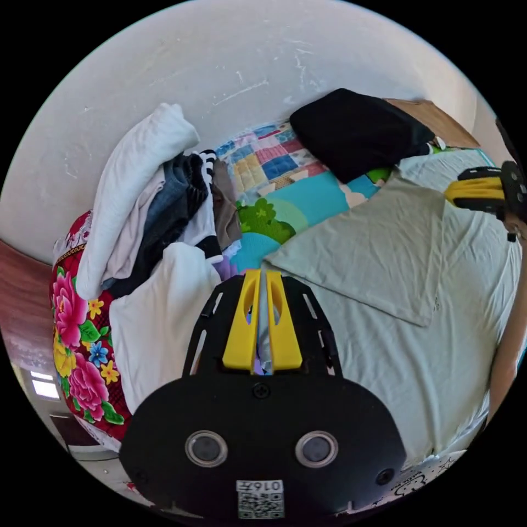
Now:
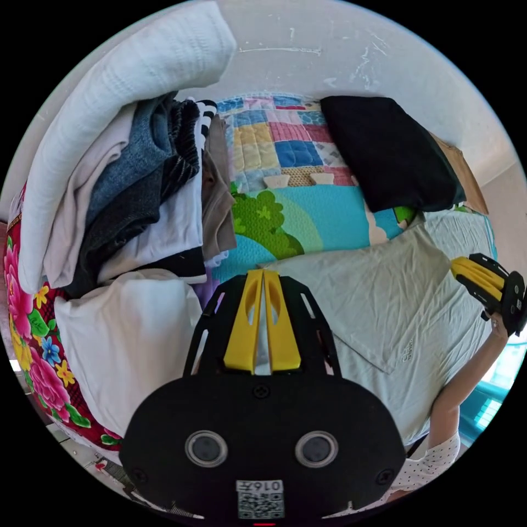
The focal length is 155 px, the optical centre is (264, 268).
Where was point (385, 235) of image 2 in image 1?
[363, 197]
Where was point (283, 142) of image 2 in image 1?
[267, 162]
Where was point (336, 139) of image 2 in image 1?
[306, 143]
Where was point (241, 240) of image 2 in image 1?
[248, 235]
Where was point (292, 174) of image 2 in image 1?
[277, 181]
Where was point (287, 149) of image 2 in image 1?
[270, 166]
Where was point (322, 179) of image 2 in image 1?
[299, 176]
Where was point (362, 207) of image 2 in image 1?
[335, 183]
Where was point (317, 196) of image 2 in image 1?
[297, 189]
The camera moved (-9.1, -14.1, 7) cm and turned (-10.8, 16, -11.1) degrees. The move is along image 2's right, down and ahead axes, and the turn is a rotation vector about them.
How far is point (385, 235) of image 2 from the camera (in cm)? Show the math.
Match in image 1: (363, 197)
Lens distortion: too large to triangulate
Depth by eye ≈ 31.6 cm
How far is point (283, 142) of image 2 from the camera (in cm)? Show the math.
Match in image 1: (267, 162)
Lens distortion: too large to triangulate
Depth by eye ≈ 37.4 cm
